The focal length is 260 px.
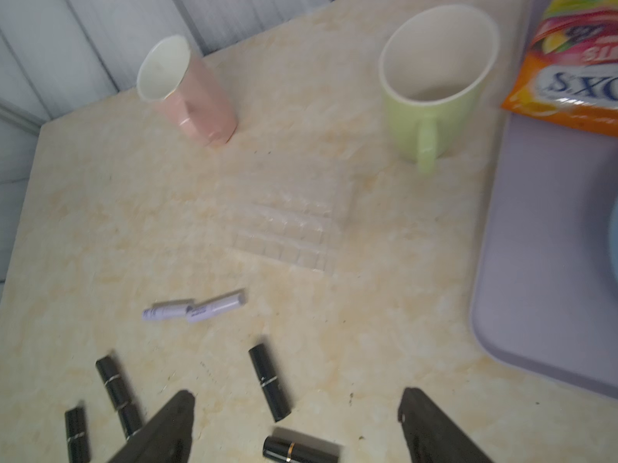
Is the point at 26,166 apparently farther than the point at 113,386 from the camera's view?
Yes

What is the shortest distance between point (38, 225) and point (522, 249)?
789 mm

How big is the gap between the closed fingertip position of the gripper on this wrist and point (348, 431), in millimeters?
211

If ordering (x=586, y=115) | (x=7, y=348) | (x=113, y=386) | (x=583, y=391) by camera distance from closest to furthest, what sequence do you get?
(x=583, y=391), (x=586, y=115), (x=113, y=386), (x=7, y=348)

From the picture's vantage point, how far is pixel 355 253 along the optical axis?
0.964 feet

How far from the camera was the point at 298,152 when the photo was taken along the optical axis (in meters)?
0.351

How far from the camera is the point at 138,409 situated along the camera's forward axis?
332 millimetres

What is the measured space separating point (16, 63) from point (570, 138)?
0.846 m

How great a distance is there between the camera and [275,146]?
36.5 centimetres

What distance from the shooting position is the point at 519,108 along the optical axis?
25.8 cm

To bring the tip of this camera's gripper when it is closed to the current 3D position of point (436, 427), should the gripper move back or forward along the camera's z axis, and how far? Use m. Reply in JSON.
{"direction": "back", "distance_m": 0.023}

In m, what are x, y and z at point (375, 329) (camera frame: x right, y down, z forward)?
(0.068, 0.095, 0.268)

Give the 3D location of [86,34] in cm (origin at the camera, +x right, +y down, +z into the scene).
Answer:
(-38.0, -31.3, 44.5)

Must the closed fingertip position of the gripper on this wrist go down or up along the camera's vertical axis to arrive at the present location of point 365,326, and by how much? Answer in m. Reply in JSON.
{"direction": "down", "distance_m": 0.038}

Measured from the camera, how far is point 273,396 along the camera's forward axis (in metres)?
0.265

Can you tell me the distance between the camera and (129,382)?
0.348 metres

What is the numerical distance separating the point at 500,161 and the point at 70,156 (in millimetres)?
733

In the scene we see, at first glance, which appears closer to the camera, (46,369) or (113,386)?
(113,386)

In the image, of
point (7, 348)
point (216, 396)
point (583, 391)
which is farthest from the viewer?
point (7, 348)

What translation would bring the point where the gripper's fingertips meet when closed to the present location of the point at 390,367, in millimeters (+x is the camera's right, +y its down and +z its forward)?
(84, 71, 163)

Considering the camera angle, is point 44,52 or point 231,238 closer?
point 231,238

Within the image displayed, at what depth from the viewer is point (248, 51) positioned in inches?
16.83

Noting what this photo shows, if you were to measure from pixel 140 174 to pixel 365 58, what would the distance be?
396mm

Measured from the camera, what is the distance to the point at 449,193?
279 mm

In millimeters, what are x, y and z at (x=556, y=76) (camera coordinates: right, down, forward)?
(216, -127, 248)

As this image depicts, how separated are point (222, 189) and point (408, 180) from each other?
249mm

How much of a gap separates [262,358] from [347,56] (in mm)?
373
